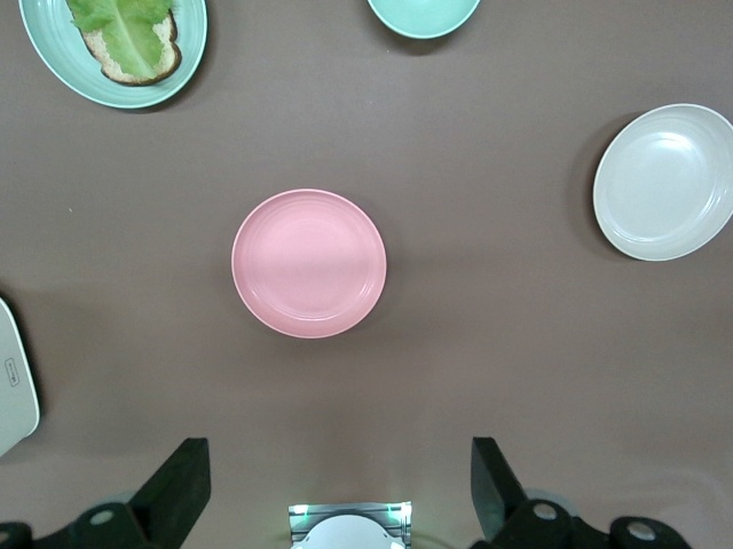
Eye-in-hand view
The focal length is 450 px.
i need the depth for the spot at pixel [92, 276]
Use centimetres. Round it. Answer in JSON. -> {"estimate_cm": 59}
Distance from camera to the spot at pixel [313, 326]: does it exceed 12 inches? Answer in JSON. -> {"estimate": true}
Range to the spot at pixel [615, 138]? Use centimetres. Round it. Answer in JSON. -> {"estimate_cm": 55}
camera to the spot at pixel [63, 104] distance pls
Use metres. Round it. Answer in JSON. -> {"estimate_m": 0.53}
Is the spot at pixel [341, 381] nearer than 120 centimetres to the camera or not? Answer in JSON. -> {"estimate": true}
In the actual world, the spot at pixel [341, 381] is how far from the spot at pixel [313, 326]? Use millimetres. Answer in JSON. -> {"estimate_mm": 101}
